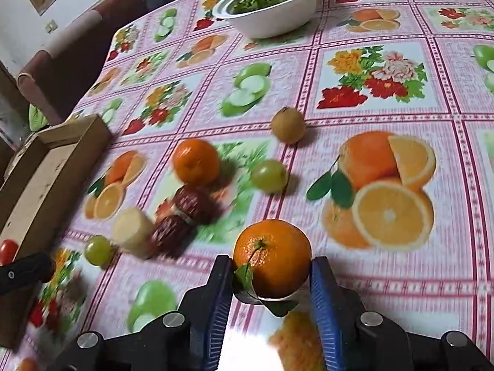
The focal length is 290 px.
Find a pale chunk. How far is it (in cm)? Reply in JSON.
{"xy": [132, 226], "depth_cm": 18.5}
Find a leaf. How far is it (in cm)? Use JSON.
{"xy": [245, 278], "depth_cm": 11.2}
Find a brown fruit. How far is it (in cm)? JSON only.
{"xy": [288, 125], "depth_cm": 20.2}
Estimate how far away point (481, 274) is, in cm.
11.5
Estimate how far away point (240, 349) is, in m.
0.136
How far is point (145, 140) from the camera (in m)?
0.298
